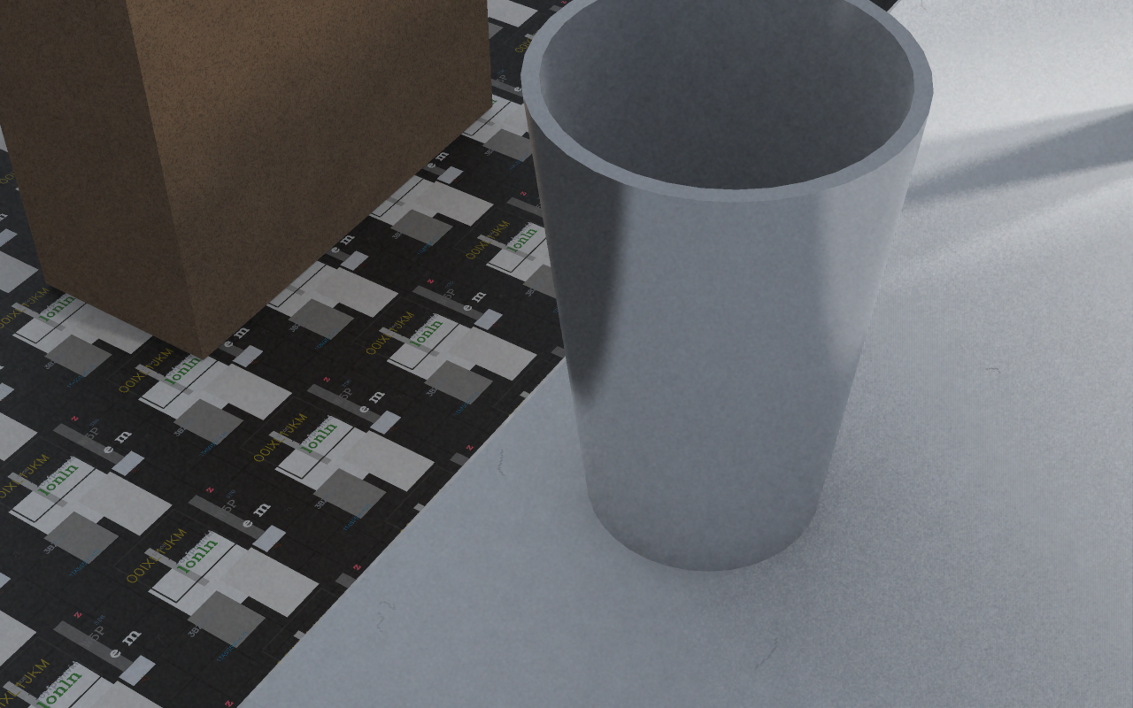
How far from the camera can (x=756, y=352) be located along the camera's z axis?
0.292 meters

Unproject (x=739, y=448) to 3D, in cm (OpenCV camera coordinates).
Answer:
(3.0, 1.6, 31.2)

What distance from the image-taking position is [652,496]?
0.327 meters

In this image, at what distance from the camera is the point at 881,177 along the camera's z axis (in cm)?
27.4

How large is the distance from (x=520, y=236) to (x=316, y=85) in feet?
0.909

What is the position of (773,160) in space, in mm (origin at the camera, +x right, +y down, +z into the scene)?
(38, -36, 331)

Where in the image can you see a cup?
(715, 279)

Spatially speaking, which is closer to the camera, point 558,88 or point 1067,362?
point 558,88

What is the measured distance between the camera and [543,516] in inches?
13.83

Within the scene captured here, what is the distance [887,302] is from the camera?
39.5 cm

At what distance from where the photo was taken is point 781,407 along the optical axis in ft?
1.003

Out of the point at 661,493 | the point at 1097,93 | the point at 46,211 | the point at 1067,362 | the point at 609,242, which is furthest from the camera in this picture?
the point at 46,211

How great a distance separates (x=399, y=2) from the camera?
1793 mm

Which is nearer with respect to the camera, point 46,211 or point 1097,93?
point 1097,93

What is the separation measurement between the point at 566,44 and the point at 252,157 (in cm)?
141.5

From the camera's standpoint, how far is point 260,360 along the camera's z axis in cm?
174.0

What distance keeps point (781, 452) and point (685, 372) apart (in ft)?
0.100

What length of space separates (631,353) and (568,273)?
17 millimetres
